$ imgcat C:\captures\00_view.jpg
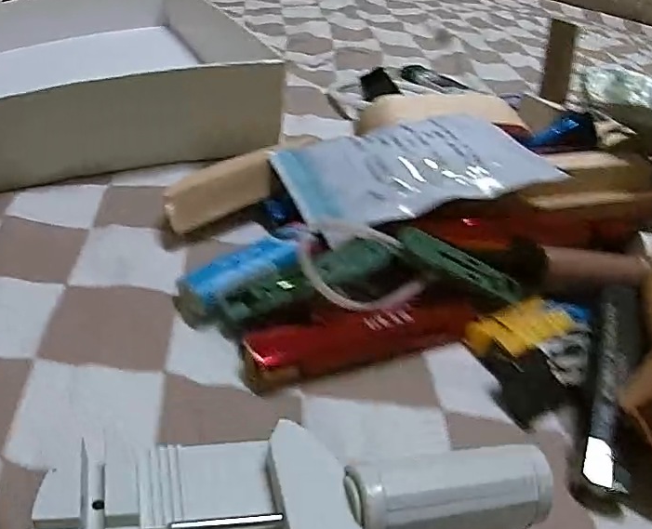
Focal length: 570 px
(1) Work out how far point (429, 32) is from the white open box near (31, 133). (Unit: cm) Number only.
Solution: 41.7
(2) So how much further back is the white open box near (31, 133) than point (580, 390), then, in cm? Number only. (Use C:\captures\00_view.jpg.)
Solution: 6.2
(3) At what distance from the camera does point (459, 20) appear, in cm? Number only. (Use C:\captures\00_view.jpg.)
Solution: 58.0
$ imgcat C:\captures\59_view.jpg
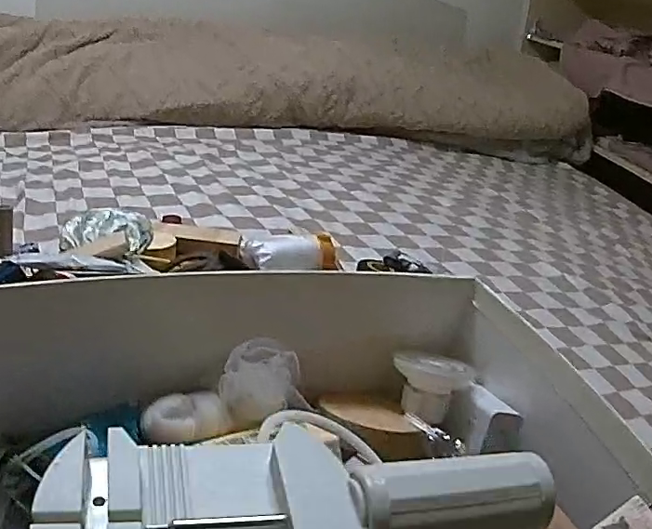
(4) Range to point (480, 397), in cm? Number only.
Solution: 32.4
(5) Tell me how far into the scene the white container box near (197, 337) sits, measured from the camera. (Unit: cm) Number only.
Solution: 29.1
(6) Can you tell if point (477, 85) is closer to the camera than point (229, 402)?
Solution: no
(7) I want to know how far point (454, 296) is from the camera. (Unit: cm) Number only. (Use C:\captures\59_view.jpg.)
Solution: 35.8
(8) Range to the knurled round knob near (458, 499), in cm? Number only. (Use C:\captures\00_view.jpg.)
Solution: 10.9
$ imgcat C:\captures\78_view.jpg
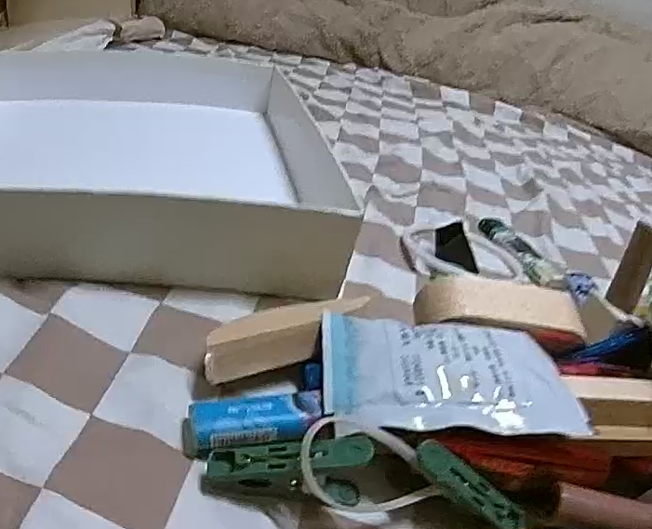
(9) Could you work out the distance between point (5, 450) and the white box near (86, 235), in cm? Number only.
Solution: 10.9
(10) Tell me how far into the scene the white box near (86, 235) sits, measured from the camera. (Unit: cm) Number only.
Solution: 23.7
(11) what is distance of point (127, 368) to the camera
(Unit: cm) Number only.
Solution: 20.6
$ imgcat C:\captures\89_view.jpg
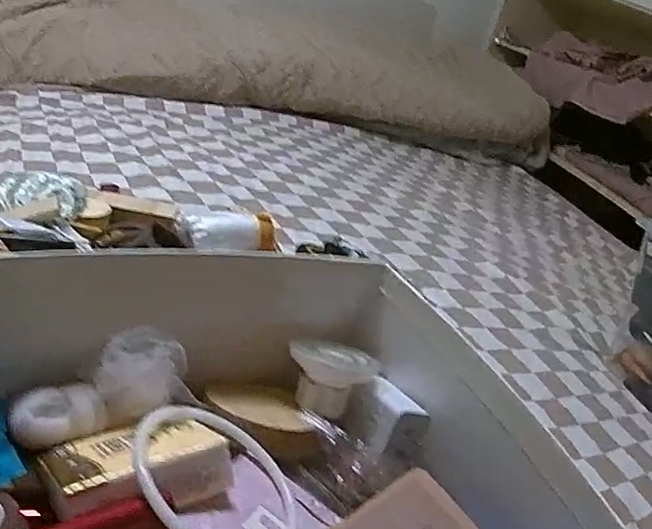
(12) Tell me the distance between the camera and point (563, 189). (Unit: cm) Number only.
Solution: 153.4
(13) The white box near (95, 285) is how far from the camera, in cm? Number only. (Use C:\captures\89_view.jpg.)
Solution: 23.9
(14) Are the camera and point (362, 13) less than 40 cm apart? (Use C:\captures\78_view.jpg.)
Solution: no
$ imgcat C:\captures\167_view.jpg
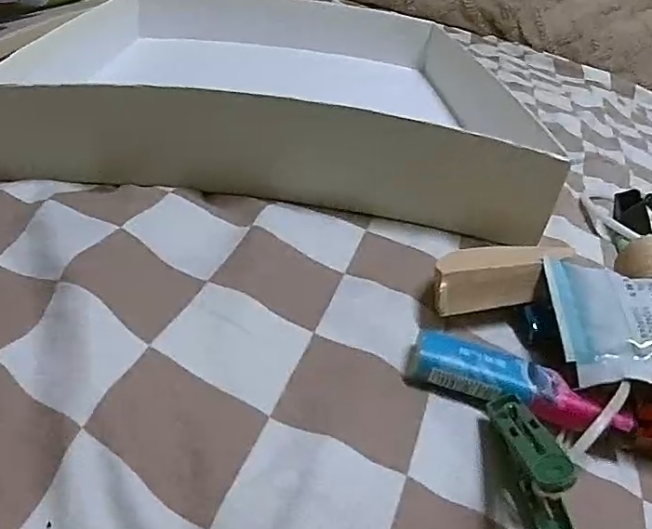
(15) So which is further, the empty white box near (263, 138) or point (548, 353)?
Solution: empty white box near (263, 138)
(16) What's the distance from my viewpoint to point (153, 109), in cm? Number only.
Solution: 22.3
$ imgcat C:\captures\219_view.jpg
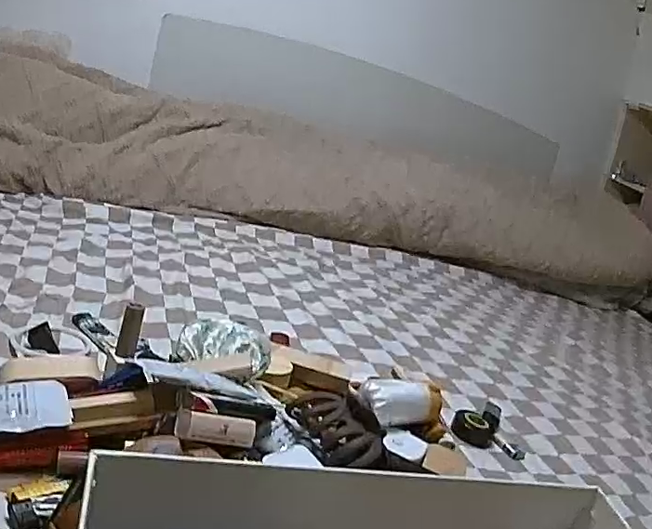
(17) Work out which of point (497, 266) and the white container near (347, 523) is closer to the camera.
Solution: white container near (347, 523)
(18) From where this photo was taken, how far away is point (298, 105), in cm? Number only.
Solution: 141.4
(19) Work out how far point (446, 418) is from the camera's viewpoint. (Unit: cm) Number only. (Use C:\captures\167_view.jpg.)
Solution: 15.9
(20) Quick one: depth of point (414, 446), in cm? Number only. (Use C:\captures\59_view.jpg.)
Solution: 30.3
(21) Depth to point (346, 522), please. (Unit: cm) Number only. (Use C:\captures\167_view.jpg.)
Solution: 12.1
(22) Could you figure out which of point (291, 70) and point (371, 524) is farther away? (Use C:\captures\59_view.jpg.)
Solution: point (291, 70)
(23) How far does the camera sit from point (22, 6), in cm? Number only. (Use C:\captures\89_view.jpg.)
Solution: 94.5
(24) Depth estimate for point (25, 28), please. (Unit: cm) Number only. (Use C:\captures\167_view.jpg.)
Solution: 45.7
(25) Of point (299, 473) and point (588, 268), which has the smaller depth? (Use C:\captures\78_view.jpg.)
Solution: point (299, 473)
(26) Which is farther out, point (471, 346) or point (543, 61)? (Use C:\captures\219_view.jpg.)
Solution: point (543, 61)
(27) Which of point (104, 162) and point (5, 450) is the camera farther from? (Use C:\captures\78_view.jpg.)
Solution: point (104, 162)
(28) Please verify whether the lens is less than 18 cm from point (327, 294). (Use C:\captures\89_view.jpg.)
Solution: no
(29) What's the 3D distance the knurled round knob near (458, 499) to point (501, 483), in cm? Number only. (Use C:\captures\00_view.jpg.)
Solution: 1.2
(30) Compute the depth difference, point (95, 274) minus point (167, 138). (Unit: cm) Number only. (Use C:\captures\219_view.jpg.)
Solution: -41.1
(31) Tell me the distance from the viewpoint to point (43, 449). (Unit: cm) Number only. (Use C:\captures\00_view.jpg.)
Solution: 12.5
